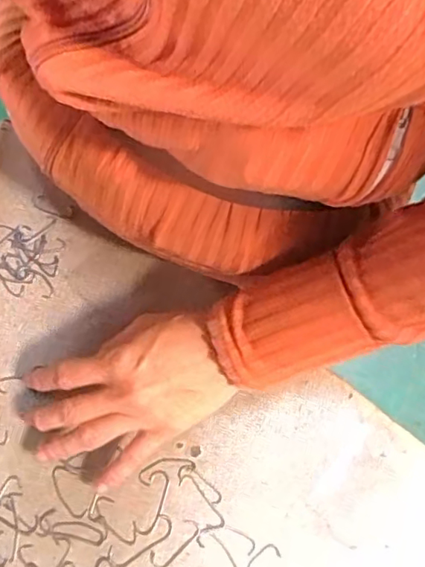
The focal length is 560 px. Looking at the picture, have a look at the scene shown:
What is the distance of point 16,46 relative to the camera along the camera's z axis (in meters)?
0.348

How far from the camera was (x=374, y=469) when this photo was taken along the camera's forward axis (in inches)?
15.43

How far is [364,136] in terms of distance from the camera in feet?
0.837

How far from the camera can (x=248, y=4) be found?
17.8 centimetres

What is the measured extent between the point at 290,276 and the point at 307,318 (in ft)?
0.095

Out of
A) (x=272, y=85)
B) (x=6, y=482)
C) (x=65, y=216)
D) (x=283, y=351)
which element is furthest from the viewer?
(x=65, y=216)

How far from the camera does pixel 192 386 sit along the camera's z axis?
34.7cm

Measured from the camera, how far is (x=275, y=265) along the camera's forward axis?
0.354 meters

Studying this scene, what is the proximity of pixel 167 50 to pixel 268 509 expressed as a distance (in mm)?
292

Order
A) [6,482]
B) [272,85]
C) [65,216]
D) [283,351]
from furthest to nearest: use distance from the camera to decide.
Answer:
[65,216] → [6,482] → [283,351] → [272,85]

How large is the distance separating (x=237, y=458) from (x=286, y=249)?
14.9 centimetres

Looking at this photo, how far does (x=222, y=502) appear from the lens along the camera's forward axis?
37.6cm

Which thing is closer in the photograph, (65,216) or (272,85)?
(272,85)

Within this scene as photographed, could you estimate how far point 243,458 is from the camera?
38.7 centimetres

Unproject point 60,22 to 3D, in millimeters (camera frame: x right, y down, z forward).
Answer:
(-66, -113, 246)

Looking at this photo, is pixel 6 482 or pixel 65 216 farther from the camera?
pixel 65 216

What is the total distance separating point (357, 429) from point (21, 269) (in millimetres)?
273

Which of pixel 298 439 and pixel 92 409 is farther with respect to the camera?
pixel 298 439

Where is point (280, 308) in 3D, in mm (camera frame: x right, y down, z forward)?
(39, 15, 326)

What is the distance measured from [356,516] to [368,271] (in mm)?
178

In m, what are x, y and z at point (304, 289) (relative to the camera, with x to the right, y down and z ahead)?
(0.051, 0.004, 0.325)

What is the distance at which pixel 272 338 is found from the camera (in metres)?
0.327

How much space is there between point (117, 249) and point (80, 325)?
0.216 feet
